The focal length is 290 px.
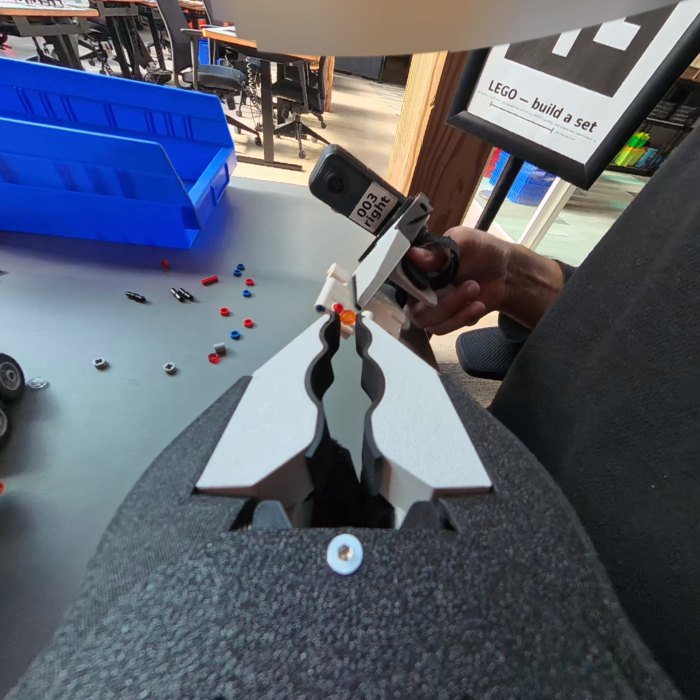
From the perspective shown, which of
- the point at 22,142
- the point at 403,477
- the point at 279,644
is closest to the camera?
the point at 279,644

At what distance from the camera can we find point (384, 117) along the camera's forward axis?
14.538 ft

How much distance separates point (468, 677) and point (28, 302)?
352 millimetres

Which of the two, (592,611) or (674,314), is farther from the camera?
(674,314)

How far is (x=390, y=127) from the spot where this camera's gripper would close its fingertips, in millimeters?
5016

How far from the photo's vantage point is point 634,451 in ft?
0.505

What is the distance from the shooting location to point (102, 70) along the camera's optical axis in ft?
10.630

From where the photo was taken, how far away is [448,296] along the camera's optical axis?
9.80 inches

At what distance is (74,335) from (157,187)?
14.6 cm

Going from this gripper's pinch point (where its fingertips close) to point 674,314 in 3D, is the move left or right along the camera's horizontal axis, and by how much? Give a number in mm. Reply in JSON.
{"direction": "right", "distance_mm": 173}

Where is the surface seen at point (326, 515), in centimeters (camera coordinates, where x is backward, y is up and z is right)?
(-17.0, -9.6, -1.4)

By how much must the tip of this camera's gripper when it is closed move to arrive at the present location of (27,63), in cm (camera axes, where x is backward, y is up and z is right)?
(-18.6, 31.5, -37.1)

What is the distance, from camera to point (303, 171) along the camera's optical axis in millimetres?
2584

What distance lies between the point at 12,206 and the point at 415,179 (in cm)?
61.9

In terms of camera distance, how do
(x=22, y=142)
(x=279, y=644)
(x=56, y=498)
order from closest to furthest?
(x=279, y=644), (x=56, y=498), (x=22, y=142)

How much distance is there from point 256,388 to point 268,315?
0.630 ft

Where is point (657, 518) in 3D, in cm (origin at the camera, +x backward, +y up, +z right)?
(-13.6, -7.8, 14.3)

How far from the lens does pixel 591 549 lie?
0.177ft

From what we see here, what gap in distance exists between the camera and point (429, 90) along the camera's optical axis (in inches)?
20.93

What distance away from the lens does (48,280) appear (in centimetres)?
25.8

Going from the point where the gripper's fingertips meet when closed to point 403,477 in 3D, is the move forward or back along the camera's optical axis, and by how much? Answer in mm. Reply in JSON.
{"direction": "back", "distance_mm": 86}

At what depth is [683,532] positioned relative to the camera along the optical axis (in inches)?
5.01

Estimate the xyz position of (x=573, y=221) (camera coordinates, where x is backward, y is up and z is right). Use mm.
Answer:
(-2777, 1212, 2115)

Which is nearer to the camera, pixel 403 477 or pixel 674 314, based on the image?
pixel 403 477

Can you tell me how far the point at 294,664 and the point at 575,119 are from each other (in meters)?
0.579

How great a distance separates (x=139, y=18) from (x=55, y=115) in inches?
214.37

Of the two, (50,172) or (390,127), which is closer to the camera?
(50,172)
